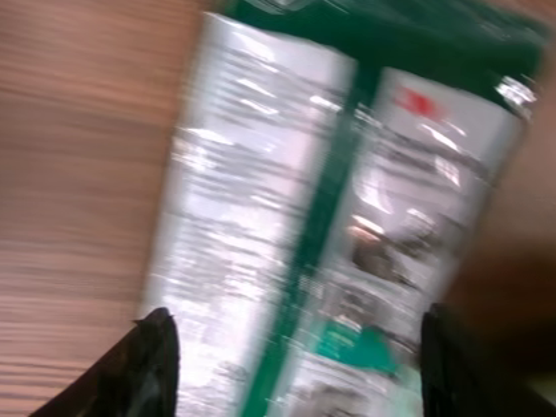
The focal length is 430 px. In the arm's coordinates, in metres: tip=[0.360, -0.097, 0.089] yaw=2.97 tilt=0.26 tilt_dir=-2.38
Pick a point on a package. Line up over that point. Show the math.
Package: pixel (361, 96)
Going straight down, the gripper lands at: (273, 199)
Gap right in the picture: about 0.038 m
Gap up in the picture: about 0.045 m
Picture right, in the arm's axes = (cos(yaw), sin(yaw)) = (cos(2.97), sin(2.97)) = (-0.985, 0.171)
Picture up, in the arm's axes = (-sin(yaw), cos(yaw)) = (-0.171, -0.985)
Move = gap right * picture right + gap up * picture up = 0.038 * (-0.985, 0.171) + 0.045 * (-0.171, -0.985) = (-0.045, -0.038) m
New position = tip + move = (0.360, -0.097) + (-0.045, -0.038) = (0.315, -0.135) m
Distance to move = sqrt((-0.045)^2 + (-0.038)^2) = 0.059 m
Lined up already (within 0.02 m)? 0.059 >= 0.02, so no
